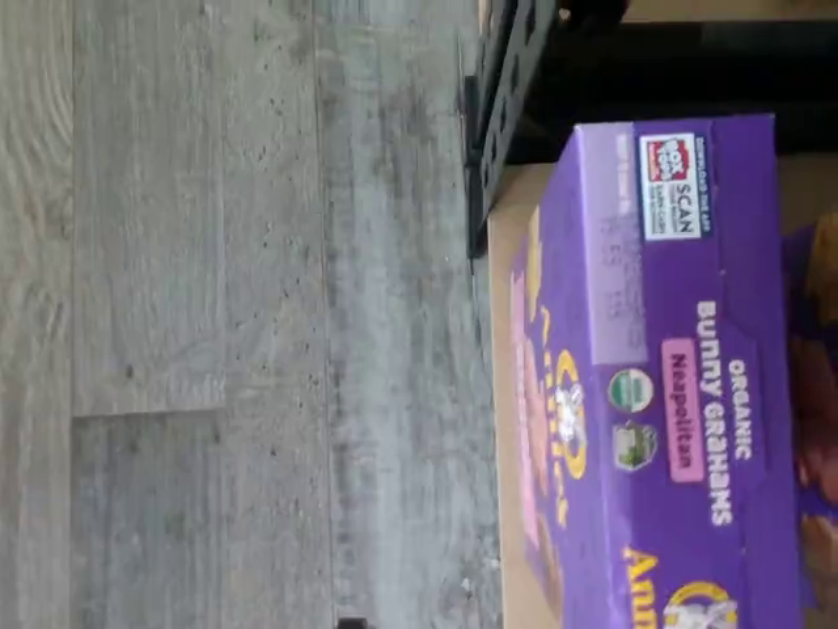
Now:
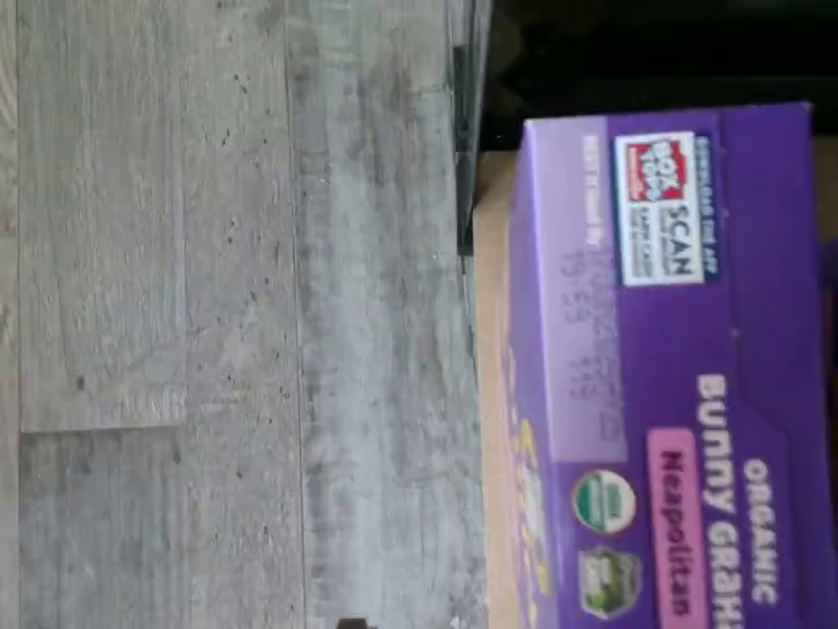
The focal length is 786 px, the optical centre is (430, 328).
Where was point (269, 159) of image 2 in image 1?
[300, 173]
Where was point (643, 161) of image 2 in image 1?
[659, 154]
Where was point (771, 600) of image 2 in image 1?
[748, 456]
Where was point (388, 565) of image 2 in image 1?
[406, 533]
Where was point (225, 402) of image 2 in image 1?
[261, 389]
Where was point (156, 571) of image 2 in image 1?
[197, 540]
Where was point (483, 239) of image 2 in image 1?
[498, 238]
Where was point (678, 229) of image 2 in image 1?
[683, 201]
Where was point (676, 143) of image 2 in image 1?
[681, 141]
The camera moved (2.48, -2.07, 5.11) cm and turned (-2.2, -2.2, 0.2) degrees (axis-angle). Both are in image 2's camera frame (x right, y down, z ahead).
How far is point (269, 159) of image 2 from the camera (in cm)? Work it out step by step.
Same point in image 1: (300, 173)
Lens distortion: small
With the camera's turn undone = (300, 173) rotated by (2.2, 2.2, -0.2) degrees = (329, 143)
Parallax in x = 329 - 269 = 60 px
Pixels from centre = 329 - 430 = -101 px
Depth = (focal length × move right - pixels from centre × move ahead) / parallax = (786 × 2.48 - (-101) × 5.11) / 60 = (1949.28 - (-516.11)) / 60 = 2465.39 / 60 = 41.1 cm
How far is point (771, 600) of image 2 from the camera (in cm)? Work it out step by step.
Same point in image 1: (748, 456)
Lens distortion: small
With the camera's turn undone = (748, 456) rotated by (2.2, 2.2, -0.2) degrees = (782, 426)
Parallax in y = 426 - 600 = -174 px
Pixels from centre = 426 - 328 = 98 px
Depth = (focal length × move down - pixels from centre × move ahead) / parallax = (786 × (-2.07) - 98 × 5.11) / (-174) = (-1627.02 - 500.78) / (-174) = -2127.8 / (-174) = 12.2 cm
